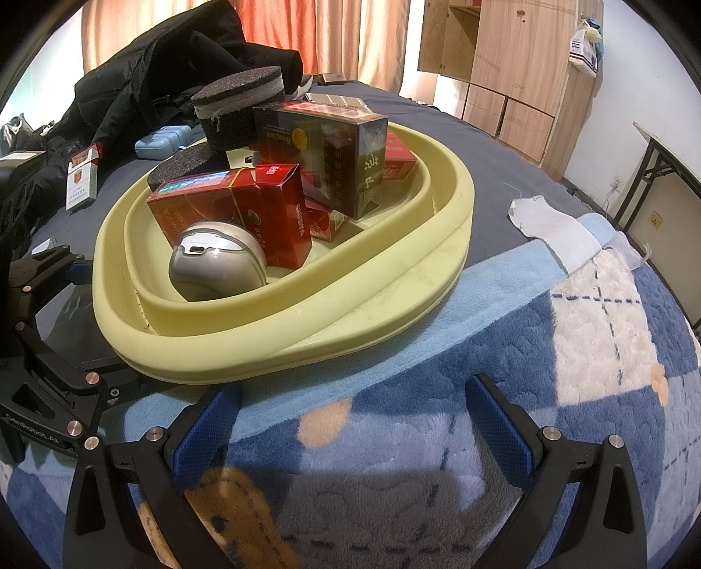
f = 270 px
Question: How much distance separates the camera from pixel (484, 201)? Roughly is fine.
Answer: Roughly 20 centimetres.

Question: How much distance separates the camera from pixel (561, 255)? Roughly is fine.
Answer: Roughly 15 centimetres.

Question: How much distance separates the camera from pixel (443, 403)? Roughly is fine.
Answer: Roughly 11 centimetres.

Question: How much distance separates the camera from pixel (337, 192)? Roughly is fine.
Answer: Roughly 13 centimetres.

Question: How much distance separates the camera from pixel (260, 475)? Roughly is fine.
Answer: Roughly 9 centimetres.

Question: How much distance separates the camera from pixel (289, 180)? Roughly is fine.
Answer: Roughly 11 centimetres.

